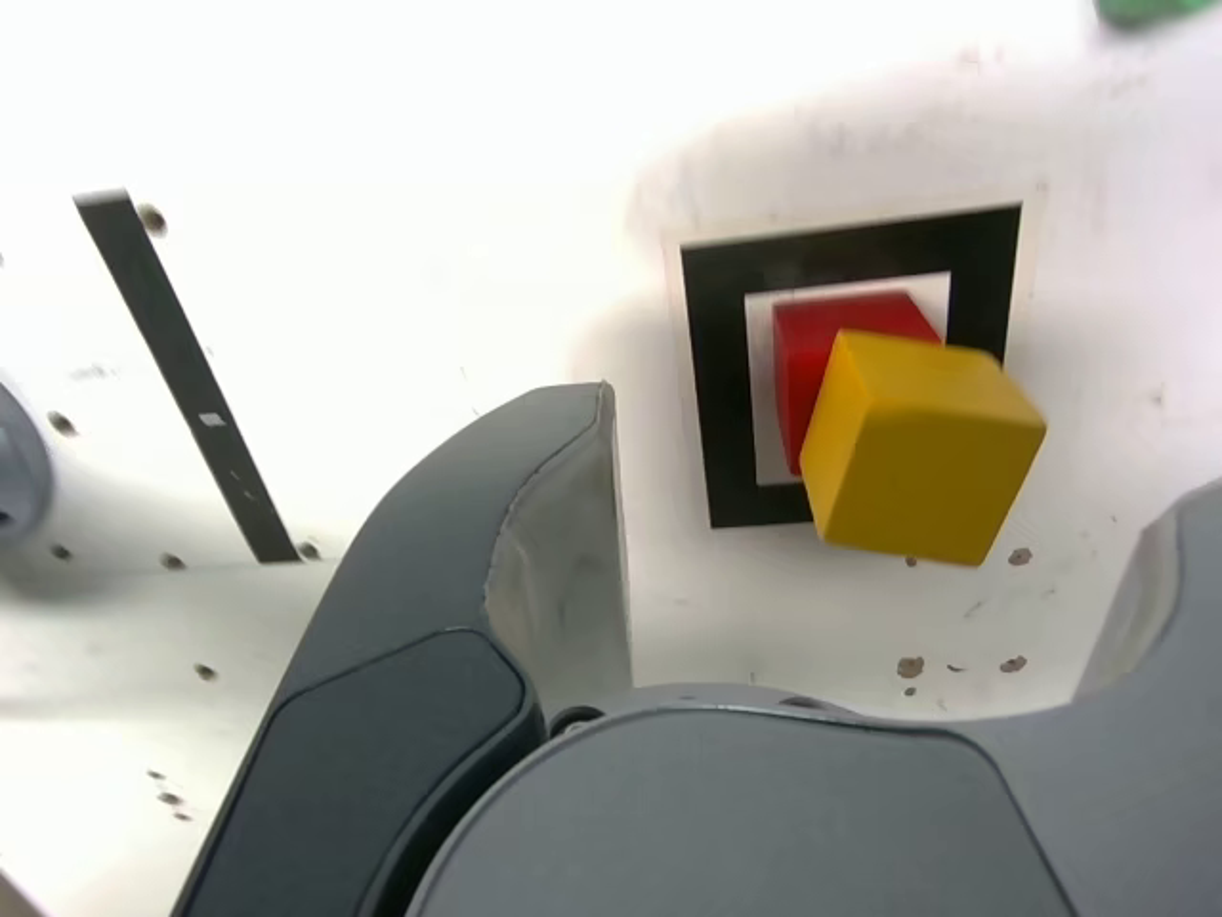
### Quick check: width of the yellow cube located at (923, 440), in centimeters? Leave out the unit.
5.4

